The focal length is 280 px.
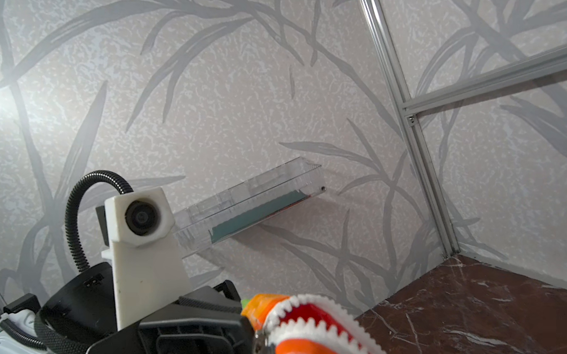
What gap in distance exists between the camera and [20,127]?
0.57 metres

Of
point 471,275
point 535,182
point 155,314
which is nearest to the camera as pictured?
point 155,314

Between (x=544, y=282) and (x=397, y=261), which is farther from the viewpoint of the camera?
(x=397, y=261)

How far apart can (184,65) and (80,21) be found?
0.703 ft

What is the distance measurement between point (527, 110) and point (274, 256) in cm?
57.3

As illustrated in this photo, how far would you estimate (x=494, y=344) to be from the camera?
0.48 m

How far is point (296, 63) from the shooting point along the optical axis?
0.71m

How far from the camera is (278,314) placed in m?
0.10

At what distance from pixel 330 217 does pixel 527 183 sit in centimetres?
40.3

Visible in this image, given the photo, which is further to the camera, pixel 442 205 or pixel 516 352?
pixel 442 205

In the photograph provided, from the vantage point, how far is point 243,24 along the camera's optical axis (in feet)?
2.23

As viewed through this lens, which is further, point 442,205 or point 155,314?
point 442,205

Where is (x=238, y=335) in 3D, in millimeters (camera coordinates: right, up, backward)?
(-19, -61, -112)

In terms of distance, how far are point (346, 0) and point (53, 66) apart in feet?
2.21

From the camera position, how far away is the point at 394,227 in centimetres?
78.3

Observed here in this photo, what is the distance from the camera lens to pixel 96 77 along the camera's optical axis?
1.984 ft

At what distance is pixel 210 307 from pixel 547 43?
59.7 cm

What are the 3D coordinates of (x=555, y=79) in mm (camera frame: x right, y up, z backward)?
(423, 142, -465)

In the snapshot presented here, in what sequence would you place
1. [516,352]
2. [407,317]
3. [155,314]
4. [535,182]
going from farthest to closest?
[407,317] > [535,182] > [516,352] > [155,314]

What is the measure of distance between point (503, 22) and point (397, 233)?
1.590ft

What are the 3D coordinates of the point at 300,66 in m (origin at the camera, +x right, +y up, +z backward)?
(0.040, 0.250, -0.714)

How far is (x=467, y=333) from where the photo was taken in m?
0.52

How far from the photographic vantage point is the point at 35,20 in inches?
22.76
